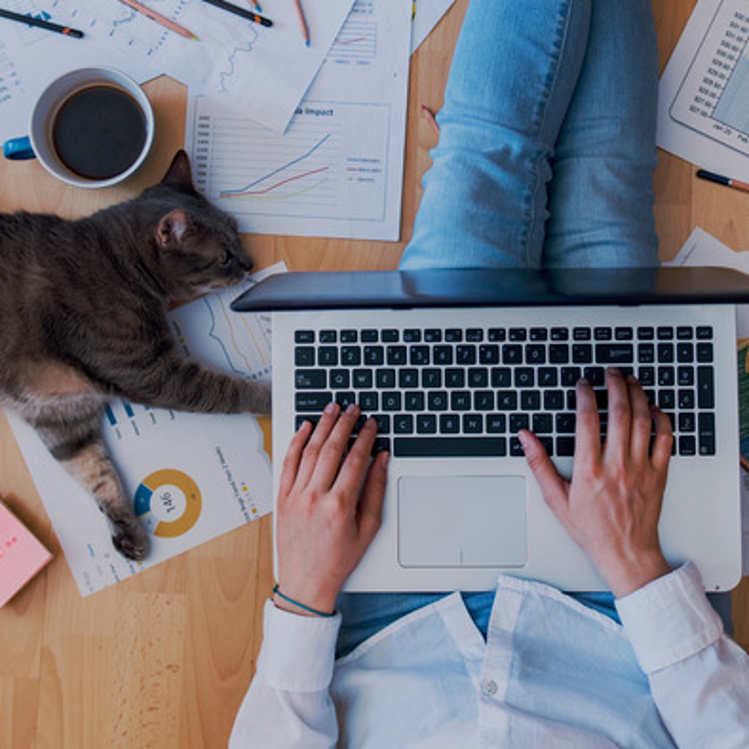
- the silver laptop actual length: 14 inches.
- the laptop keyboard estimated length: 12 inches.
